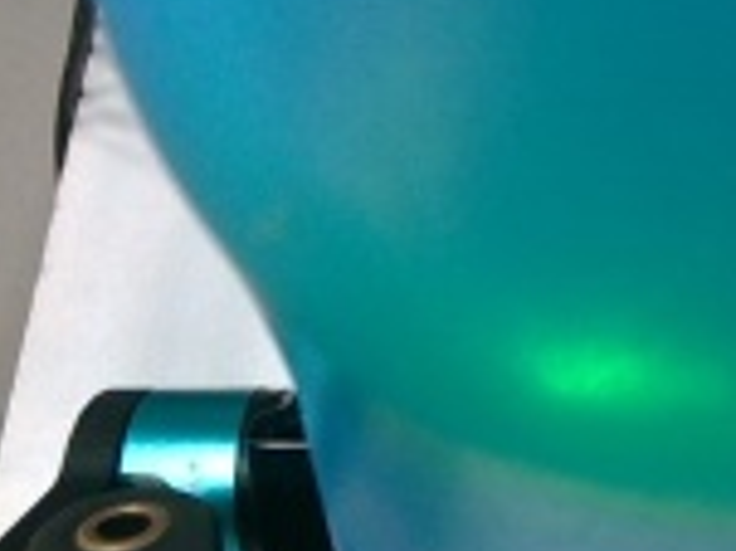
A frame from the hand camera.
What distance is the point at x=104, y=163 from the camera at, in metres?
0.339 m.
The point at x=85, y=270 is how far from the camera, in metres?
0.315 m.
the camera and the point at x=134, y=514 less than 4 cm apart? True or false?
False.
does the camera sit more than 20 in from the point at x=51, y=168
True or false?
True.
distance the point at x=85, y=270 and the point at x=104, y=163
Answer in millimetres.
40 mm.
